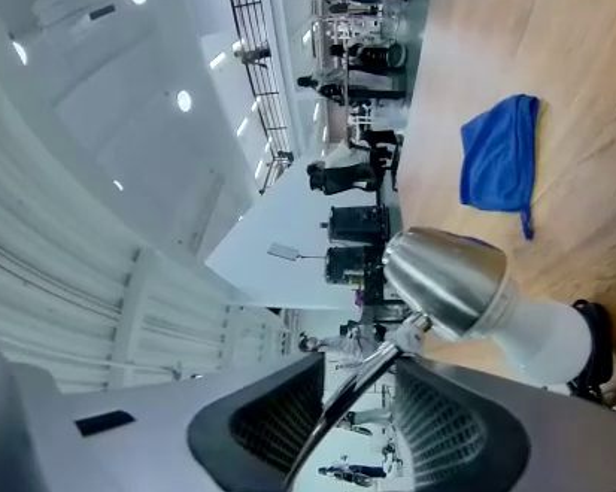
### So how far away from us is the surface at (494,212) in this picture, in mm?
roughly 239 millimeters

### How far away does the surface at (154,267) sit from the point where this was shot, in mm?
roughly 2030 millimeters

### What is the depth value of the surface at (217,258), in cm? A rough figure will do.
roughly 370 centimeters

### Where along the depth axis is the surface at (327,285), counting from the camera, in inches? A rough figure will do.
roughly 133 inches

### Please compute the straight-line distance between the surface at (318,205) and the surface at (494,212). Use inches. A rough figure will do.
roughly 156 inches

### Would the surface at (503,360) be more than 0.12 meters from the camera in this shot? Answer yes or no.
yes

